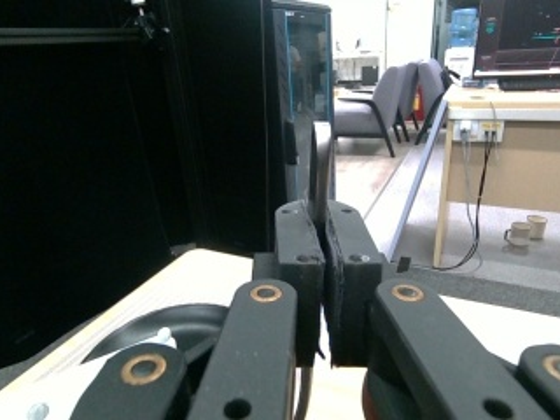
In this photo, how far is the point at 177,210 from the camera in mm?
1632

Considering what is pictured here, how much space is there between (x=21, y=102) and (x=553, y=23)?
1954 mm

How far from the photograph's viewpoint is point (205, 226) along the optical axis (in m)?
1.667

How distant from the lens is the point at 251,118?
1417 mm

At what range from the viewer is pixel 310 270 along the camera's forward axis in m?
0.079

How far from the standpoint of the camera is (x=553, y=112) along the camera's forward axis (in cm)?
129.8

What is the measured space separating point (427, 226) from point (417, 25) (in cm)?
329.3

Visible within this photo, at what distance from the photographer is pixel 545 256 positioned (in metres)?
1.739

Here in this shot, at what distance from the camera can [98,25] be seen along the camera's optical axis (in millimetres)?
1201

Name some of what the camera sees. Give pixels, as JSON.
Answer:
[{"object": "handle", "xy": [319, 165]}]

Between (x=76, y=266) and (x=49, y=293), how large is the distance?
0.357 feet

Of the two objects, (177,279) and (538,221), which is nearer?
(177,279)

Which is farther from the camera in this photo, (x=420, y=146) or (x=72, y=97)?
(x=420, y=146)

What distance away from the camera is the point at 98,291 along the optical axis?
1322 millimetres

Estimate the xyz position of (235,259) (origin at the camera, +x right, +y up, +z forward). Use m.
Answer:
(-0.077, -0.085, 0.654)

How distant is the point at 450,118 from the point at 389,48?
11.880ft

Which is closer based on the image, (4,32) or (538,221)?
(4,32)

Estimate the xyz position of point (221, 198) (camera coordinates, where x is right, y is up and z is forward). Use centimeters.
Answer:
(-25.0, 4.9, 162.3)
